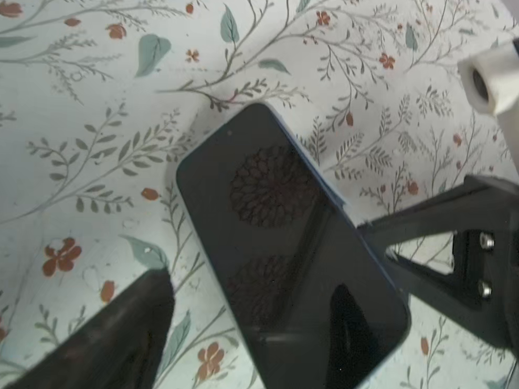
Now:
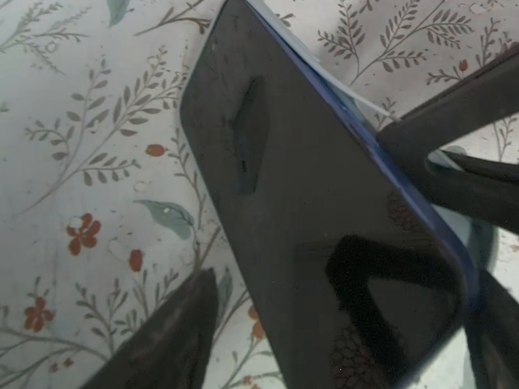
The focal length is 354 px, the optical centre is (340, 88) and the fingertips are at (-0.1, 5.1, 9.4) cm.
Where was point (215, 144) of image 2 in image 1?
[210, 203]
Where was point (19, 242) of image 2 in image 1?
out of view
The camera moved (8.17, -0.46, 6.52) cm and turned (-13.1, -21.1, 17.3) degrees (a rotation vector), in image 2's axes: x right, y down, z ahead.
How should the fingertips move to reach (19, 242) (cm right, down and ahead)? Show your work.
Same point in image 1: out of view, so can't triangulate
Estimated depth ~ 17.1 cm
Right of the camera ~ -15.5 cm
Down from the camera ~ 7.0 cm
From the fingertips = (right, down, depth) - fingertips = (-15.5, 7.0, 17.1) - (-0.1, 5.1, 9.4) = (-15.4, 1.9, 7.7) cm
Between the fingers? no
